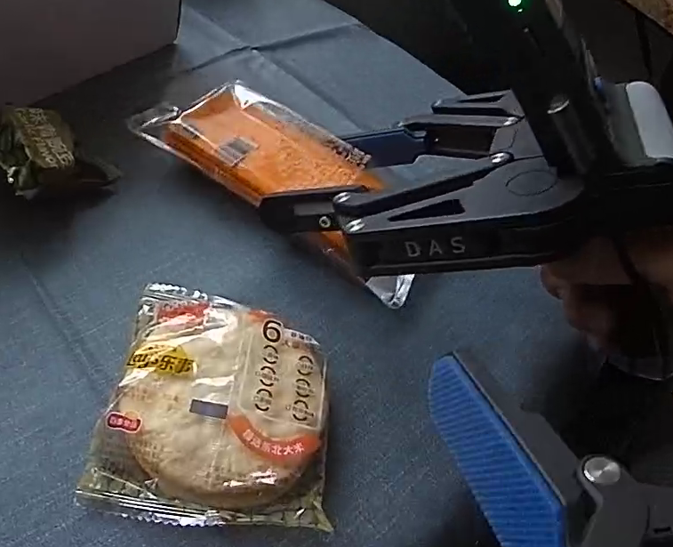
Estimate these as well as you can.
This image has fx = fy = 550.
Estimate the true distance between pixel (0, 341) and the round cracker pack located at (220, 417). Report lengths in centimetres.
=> 9.6 centimetres.
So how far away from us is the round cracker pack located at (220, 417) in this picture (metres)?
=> 0.180 metres.
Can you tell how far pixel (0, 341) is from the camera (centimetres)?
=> 18.8 centimetres.
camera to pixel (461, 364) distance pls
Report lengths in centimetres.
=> 11.3 centimetres.
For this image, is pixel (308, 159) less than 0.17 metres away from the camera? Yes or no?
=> No.
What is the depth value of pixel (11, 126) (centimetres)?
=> 20.7 centimetres.
